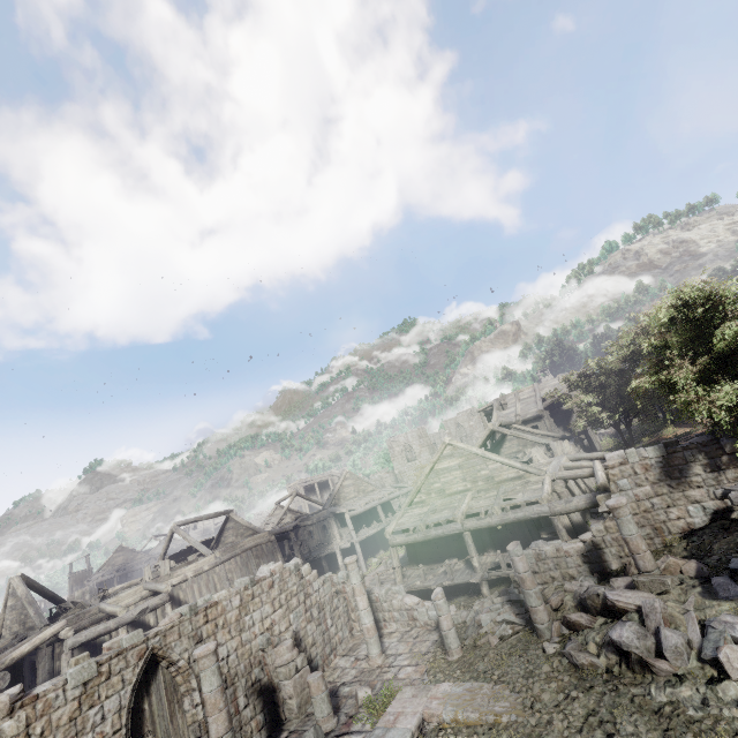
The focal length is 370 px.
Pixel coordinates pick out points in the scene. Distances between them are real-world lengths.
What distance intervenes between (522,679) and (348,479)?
3005 centimetres

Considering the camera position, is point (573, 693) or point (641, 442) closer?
point (573, 693)

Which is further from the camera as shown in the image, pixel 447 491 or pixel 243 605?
pixel 447 491

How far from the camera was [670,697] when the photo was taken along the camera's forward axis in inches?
308

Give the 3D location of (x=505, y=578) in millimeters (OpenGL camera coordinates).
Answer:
(6700, -10263, -18094)

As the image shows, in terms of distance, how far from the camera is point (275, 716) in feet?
42.5

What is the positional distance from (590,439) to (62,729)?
125 ft

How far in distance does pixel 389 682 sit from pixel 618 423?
23.8 m

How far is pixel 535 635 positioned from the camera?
12031mm

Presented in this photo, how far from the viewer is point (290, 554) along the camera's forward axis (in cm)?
3550

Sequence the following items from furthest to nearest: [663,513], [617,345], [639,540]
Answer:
[617,345] > [663,513] > [639,540]

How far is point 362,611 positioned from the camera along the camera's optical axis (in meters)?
15.1

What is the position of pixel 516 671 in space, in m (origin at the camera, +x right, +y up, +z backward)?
(4.35, -8.95, -10.91)

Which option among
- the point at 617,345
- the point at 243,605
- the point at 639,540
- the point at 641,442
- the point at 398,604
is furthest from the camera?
the point at 641,442

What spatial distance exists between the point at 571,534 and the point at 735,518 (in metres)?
6.92

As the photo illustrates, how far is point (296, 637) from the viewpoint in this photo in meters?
15.0

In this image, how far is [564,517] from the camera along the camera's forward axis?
58.4ft

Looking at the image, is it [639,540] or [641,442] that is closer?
[639,540]

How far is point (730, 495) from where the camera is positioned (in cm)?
907

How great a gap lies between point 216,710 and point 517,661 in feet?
28.4

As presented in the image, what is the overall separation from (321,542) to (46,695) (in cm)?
2860

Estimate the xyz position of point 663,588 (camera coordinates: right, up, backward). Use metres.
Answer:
(7.92, -5.90, -9.91)

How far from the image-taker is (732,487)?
10203 millimetres
